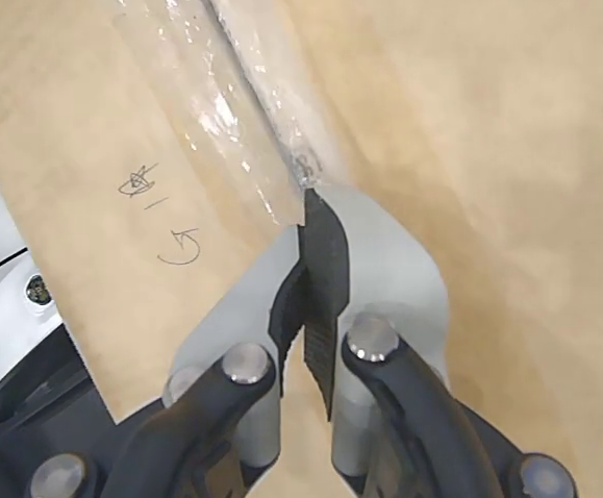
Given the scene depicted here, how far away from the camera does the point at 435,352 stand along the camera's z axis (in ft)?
0.297

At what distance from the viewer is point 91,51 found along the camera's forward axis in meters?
0.160

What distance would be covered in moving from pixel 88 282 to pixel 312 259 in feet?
0.366

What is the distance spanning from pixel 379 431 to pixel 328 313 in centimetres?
2.6

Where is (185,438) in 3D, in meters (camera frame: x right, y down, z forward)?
(-0.018, 0.029, 0.079)

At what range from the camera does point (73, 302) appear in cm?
19.0

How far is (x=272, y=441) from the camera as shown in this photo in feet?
0.299

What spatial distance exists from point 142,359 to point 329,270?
0.370 feet

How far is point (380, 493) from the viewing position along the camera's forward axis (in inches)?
3.32

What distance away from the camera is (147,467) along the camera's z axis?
7.2cm

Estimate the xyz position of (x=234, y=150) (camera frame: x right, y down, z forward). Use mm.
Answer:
(-22, -27, 150)

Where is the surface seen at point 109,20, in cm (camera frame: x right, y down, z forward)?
(-6.2, -7.0, 15.2)

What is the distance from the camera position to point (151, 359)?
0.187 meters

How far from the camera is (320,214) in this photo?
0.360 ft

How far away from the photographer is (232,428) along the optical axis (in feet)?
0.275
